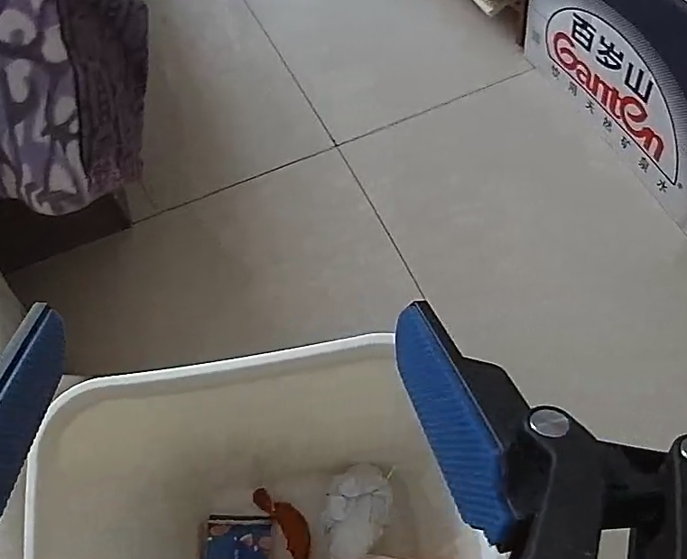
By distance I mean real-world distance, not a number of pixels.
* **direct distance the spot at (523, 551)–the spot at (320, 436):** 306mm
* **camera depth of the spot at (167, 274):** 620mm
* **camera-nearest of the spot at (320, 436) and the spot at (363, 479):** The spot at (320, 436)
